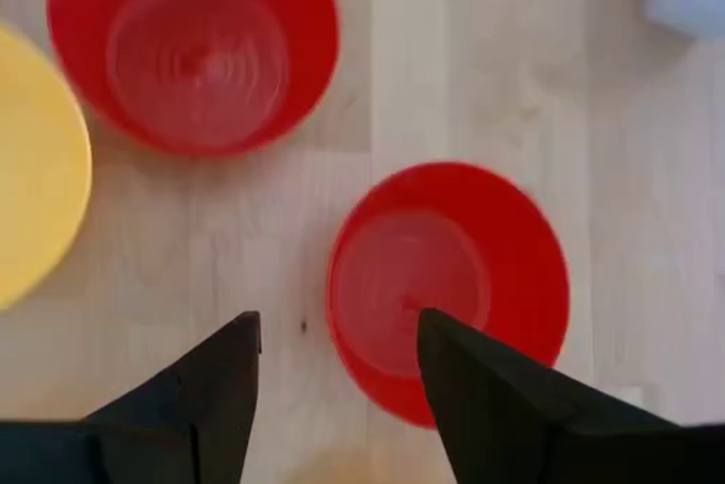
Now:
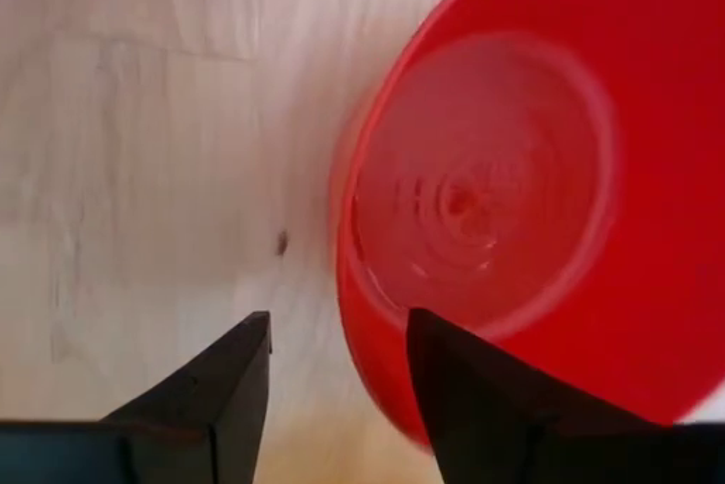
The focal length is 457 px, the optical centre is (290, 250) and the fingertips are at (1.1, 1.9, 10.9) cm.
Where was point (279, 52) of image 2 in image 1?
[293, 230]
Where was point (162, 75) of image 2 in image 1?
[239, 247]
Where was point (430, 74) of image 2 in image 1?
[371, 234]
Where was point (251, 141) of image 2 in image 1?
[282, 276]
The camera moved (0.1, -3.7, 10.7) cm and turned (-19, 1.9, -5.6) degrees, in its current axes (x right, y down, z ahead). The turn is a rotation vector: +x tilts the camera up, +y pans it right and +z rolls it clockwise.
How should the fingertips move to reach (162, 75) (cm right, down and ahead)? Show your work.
In image 1: (239, 247)
Lens distortion: small
Corrected for the turn = (239, 247) rotated by (19, -1.9, 5.6) degrees = (228, 83)
Shift in x = 228 - 162 = 66 px
Pixels from centre = 228 - 290 = -62 px
Depth = (focal length * move right - pixels from centre * move ahead) / shift = (457 * 0.1 - (-62) * 10.7) / 66 = (45.7 - (-663.4)) / 66 = 709.1 / 66 = 10.7 cm
Right of the camera = (x - centre x) * depth / focal length = (162 - 290) * 10.7 / 457 = -3.0 cm
Down from the camera = (y - centre y) * depth / focal length = (75 - 250) * 10.7 / 457 = -4.1 cm
Offset = (right, down, depth) - fingertips = (-3.0, -4.1, 10.7) - (1.1, 1.9, 10.9) = (-4.1, -6.0, -0.2) cm
Between the fingers? no
